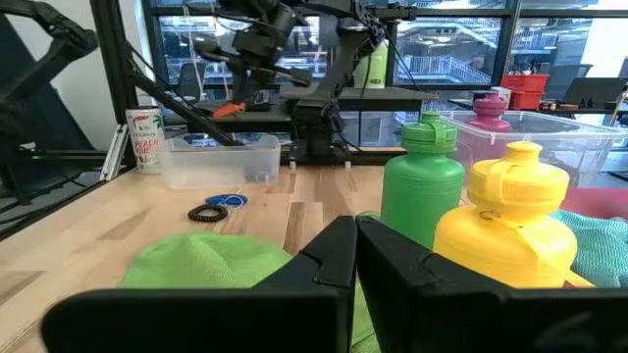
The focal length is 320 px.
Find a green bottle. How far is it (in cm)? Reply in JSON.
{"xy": [424, 176], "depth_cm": 28.6}
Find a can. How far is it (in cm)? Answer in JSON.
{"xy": [144, 122], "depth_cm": 62.0}
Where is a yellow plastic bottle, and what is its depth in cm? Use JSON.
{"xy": [500, 236], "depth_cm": 17.3}
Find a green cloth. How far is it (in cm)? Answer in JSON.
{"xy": [197, 260], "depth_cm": 28.8}
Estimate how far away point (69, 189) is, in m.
0.549
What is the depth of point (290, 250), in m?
0.390
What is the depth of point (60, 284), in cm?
32.2
